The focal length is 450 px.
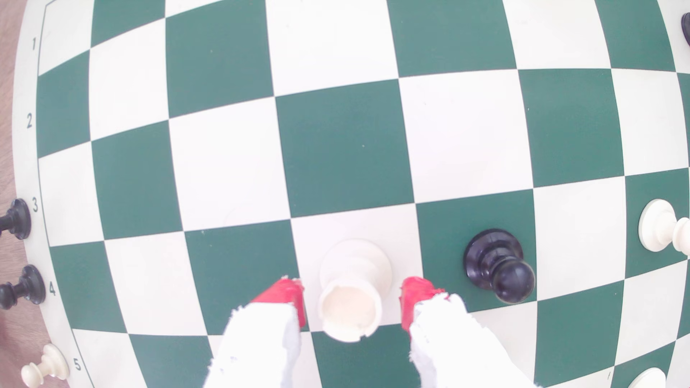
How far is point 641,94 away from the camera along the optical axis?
0.402 feet

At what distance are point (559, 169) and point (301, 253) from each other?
0.279 feet

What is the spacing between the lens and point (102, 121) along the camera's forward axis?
0.132 meters

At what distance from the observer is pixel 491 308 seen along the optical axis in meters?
0.135

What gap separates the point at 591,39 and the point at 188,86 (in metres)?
0.136

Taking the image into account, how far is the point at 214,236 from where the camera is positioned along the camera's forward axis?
5.33 inches

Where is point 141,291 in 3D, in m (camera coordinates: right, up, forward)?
(-0.080, -0.032, 0.140)

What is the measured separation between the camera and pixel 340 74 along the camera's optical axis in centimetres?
12.8

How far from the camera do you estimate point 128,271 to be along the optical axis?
139 millimetres

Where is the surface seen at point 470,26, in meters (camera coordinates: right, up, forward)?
(0.033, 0.055, 0.124)

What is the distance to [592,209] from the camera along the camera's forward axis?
129 mm

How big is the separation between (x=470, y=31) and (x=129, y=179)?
0.123m

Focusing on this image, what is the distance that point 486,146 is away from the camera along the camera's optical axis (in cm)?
12.8

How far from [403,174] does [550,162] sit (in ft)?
0.154

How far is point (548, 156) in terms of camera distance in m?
0.128

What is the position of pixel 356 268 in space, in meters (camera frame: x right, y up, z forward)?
(-0.002, -0.018, 0.120)

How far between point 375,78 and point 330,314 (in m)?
0.069
